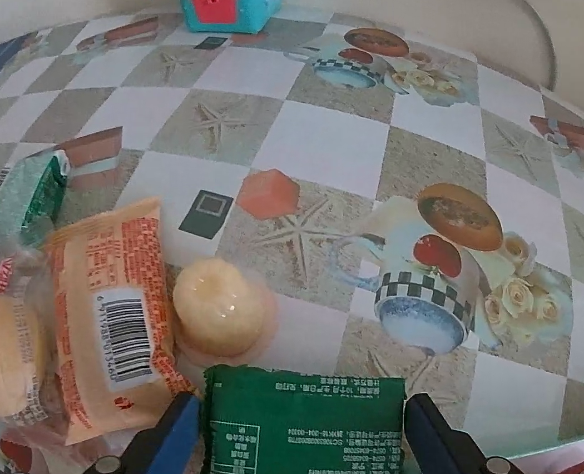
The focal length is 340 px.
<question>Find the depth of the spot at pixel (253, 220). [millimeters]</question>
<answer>166mm.</answer>
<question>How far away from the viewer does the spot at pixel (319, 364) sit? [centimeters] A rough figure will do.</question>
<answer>14cm.</answer>
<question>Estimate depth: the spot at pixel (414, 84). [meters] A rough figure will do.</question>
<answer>0.23m.</answer>
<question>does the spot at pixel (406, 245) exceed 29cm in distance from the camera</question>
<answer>No.</answer>
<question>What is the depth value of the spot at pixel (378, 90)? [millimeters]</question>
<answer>218mm.</answer>
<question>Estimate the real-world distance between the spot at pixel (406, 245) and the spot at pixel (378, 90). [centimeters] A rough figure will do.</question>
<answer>12cm.</answer>
